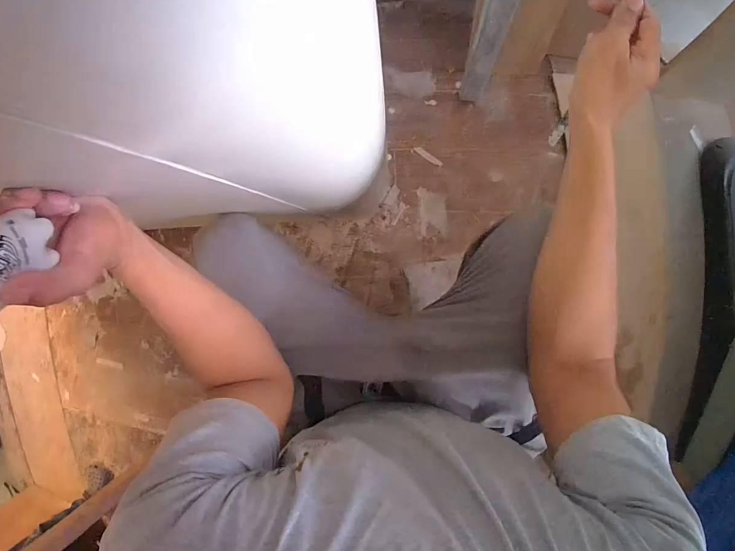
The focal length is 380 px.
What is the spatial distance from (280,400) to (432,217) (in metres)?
0.579

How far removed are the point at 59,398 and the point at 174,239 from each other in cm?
82.9

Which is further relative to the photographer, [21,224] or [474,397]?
[474,397]

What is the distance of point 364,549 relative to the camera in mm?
201

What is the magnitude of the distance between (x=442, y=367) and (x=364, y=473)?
0.207 m

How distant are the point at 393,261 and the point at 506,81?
0.533m

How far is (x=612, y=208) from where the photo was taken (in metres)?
0.310

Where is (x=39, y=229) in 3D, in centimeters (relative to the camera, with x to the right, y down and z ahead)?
(-20.7, -2.9, 17.0)

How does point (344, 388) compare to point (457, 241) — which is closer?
point (344, 388)

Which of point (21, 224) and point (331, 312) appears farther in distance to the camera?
point (331, 312)

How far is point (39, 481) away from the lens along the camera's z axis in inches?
40.13

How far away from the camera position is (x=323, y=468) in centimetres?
27.8

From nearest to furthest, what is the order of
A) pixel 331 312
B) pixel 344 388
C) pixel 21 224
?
pixel 21 224
pixel 331 312
pixel 344 388

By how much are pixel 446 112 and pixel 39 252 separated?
87.2 centimetres

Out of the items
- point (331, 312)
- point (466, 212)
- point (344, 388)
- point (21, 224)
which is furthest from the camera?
point (466, 212)

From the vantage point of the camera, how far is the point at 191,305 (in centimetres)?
33.4

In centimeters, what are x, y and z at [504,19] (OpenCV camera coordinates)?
(27.8, -45.9, 54.2)

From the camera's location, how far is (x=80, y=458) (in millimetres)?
992

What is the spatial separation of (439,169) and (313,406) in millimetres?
601

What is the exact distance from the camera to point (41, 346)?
3.210 ft

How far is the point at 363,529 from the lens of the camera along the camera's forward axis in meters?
0.217

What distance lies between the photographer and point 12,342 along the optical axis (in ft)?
3.234

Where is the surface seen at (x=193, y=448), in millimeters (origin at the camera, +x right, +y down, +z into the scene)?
(-139, 149, 267)
